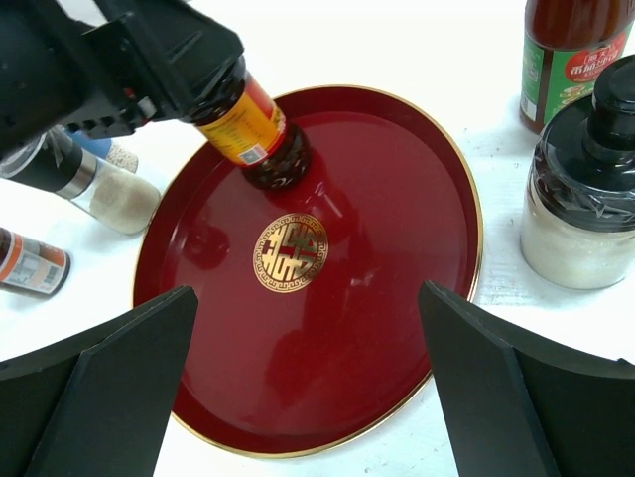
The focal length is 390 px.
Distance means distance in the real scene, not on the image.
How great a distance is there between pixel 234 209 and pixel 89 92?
18.7cm

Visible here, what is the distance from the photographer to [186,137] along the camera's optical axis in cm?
44.5

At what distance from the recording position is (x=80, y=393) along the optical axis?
7.8 cm

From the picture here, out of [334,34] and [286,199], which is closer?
[286,199]

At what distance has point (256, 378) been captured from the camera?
0.969ft

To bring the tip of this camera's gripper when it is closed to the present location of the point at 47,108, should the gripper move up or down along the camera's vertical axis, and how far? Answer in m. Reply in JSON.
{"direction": "up", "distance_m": 0.081}

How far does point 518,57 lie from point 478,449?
1.037 feet

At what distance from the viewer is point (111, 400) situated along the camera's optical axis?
8.9 centimetres

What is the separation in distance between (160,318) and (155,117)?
0.135m

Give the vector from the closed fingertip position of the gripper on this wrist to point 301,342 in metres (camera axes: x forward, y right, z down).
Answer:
(0.142, -0.009, 0.055)

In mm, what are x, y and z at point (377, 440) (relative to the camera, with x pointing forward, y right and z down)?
(249, 37, 127)

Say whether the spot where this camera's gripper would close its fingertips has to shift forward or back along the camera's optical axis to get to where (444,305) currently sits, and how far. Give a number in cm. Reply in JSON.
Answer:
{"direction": "back", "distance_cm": 3.2}

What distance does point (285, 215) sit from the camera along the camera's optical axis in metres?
0.341

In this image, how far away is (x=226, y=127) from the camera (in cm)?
26.9

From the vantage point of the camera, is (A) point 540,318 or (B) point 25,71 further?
(A) point 540,318

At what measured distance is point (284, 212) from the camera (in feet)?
1.125

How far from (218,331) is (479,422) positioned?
265 millimetres

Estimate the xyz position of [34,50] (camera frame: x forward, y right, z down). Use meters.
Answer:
(0.169, -0.125, -0.084)

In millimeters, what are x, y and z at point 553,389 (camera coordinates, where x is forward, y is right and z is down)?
(63, 38, 24)

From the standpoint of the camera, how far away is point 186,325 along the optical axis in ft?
0.453

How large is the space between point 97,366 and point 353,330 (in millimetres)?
210

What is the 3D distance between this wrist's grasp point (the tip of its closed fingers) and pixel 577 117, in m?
0.130

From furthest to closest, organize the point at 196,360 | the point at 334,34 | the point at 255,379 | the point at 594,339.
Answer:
the point at 334,34 → the point at 196,360 → the point at 255,379 → the point at 594,339

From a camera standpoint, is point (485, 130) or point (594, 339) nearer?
point (594, 339)

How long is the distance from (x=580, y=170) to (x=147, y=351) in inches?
6.52

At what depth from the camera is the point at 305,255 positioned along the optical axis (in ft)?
1.041

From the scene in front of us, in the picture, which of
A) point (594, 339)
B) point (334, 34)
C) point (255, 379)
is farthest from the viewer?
point (334, 34)
